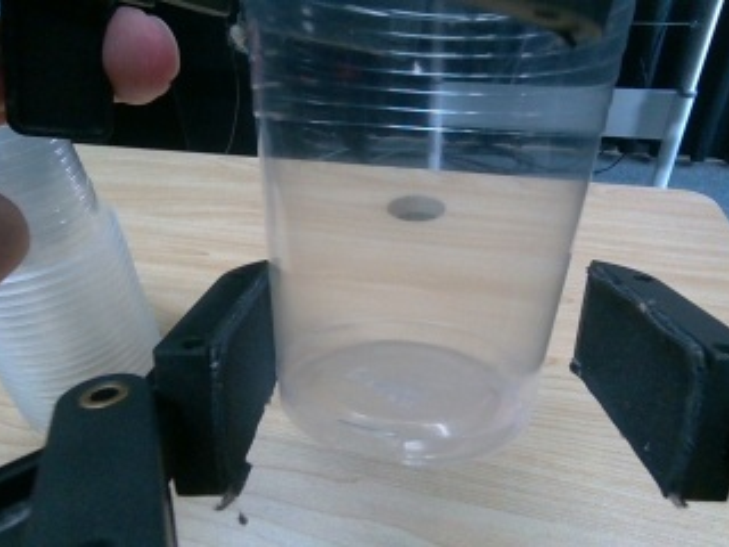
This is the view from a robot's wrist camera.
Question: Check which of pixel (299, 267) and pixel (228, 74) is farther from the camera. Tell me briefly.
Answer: Pixel (228, 74) is more distant.

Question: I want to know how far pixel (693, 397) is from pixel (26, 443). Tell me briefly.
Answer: My estimate is 0.278 meters.

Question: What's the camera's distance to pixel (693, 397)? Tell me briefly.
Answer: The camera is 0.067 meters from pixel (693, 397).

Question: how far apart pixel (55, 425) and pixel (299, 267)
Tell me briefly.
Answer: The distance is about 0.040 meters.

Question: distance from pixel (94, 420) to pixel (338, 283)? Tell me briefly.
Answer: About 0.038 meters, straight-line.

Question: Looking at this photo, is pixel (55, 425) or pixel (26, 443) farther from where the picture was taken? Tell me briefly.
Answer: Pixel (26, 443), by depth.

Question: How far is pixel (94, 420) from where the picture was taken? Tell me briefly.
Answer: Estimated at 0.063 meters.

